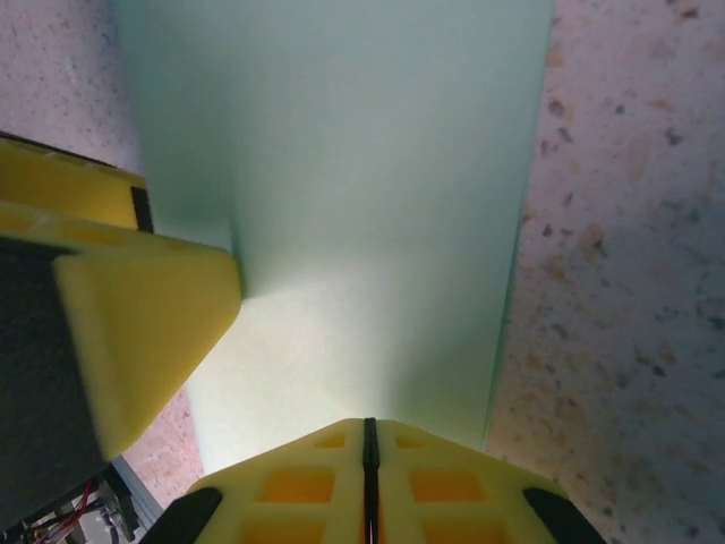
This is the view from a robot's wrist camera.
Input: How far into the scene is the spot at pixel (103, 19), counting from the camera? Answer in a sentence.
Output: The image puts the spot at pixel (103, 19) at a depth of 14 cm.
Input: Tell me how far it is between the spot at pixel (103, 19) and the spot at pixel (109, 124). Answer in a sentence.
Output: The estimated distance from the spot at pixel (109, 124) to the spot at pixel (103, 19) is 4 cm.
Input: Depth-wise, which is further back, the spot at pixel (109, 124) or the spot at pixel (382, 290)? Answer in a sentence.
Output: Between the spot at pixel (109, 124) and the spot at pixel (382, 290), the more distant from the lens is the spot at pixel (109, 124).
Input: How far back from the lens is the spot at pixel (320, 33)? Answer in a sentence.
Output: The spot at pixel (320, 33) lies at roughly 8 cm from the camera.
Input: The spot at pixel (416, 214) vs the spot at pixel (228, 339), which is nearer the lens? Answer in a sentence.
Output: Measured from the camera, the closer of the spot at pixel (416, 214) and the spot at pixel (228, 339) is the spot at pixel (416, 214).
Input: In this photo, does the spot at pixel (255, 136) lie less than 5.1 cm from the point the shot was taken from? Return a boolean.
Output: false
